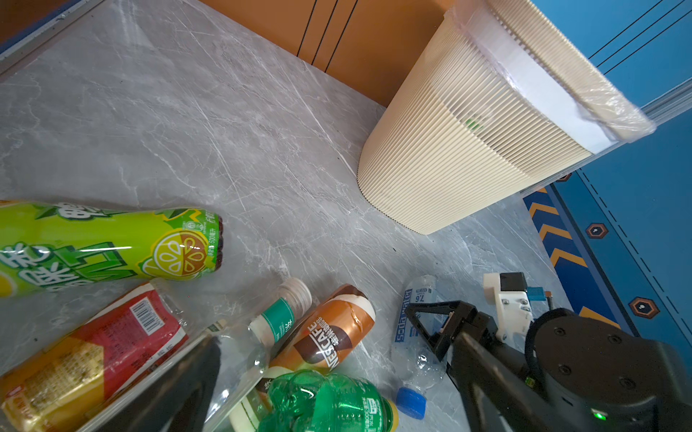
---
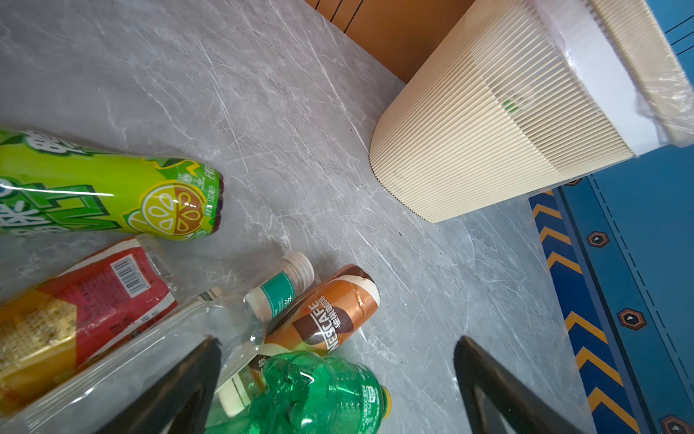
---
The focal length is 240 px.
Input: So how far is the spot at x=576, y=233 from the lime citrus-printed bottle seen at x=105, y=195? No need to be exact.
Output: Straight-line distance, the spot at x=576, y=233 to the lime citrus-printed bottle seen at x=105, y=195: 41 in.
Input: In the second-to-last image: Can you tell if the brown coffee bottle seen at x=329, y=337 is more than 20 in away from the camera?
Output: no
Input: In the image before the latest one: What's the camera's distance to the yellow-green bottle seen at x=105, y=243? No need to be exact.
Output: The yellow-green bottle seen at x=105, y=243 lies at roughly 8 in from the camera.
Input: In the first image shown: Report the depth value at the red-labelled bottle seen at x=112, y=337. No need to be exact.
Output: Along the camera's viewing axis, the red-labelled bottle seen at x=112, y=337 is 7 in out.
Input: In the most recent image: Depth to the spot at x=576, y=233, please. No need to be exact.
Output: The distance from the camera to the spot at x=576, y=233 is 28 in.
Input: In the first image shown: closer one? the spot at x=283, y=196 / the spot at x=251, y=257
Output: Checking the spot at x=283, y=196 against the spot at x=251, y=257, the one with less depth is the spot at x=251, y=257.
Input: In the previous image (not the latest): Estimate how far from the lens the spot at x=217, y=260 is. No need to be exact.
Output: The spot at x=217, y=260 has a depth from the camera of 9 in.
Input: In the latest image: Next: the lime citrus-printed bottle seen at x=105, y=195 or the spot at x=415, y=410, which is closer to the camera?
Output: Between the lime citrus-printed bottle seen at x=105, y=195 and the spot at x=415, y=410, the one that comes first in depth is the lime citrus-printed bottle seen at x=105, y=195.
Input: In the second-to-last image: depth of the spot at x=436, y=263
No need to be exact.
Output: From where the picture was taken, the spot at x=436, y=263 is about 18 in away.
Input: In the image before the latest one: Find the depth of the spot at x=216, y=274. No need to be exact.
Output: The camera is separated from the spot at x=216, y=274 by 11 in.
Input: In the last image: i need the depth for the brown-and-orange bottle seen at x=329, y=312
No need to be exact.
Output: Looking through the camera, the brown-and-orange bottle seen at x=329, y=312 is about 9 in away.
